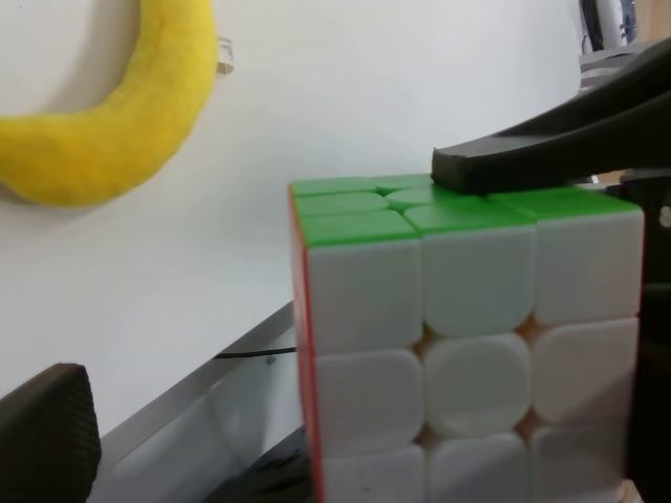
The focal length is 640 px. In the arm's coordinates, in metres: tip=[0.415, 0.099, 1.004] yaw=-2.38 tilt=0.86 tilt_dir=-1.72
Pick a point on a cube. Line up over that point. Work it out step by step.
Cube: at (473, 346)
Spot straight below the gripper: (358, 401)
Offset right in the picture ≈ 0.008 m
Offset up in the picture ≈ 0.011 m
Picture right, in the arm's axes = (cos(yaw), sin(yaw)) = (cos(-2.38), sin(-2.38)) = (-0.724, -0.690)
Picture up, in the arm's axes = (-sin(yaw), cos(yaw)) = (0.690, -0.724)
Move = offset right · picture right + offset up · picture up = 0.008 · (-0.724, -0.690) + 0.011 · (0.690, -0.724) = (0.002, -0.013) m
New position = tip + move = (0.415, 0.099) + (0.002, -0.013) = (0.417, 0.086) m
Length of the move = √(0.002² + (-0.013)²) = 0.013 m
Lined up before the move (within 0.02 m)? 0.013 < 0.02, so yes
